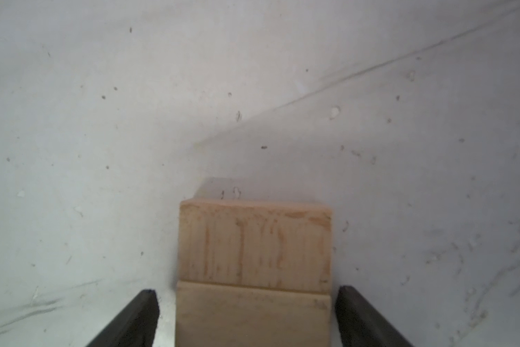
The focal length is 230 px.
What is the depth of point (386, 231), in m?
0.10
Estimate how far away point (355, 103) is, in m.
0.10
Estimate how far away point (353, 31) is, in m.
0.10
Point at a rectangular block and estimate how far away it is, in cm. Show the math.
Location: (259, 329)
Endpoints: (176, 323), (330, 337)
Size in the image = √((330 − 176)² + (337 − 323)²) = 155 px
Actual size ≈ 6.0 cm
Depth = focal length × actual size ÷ size in the image = 230 × 6.0 ÷ 155 = 8.9 cm
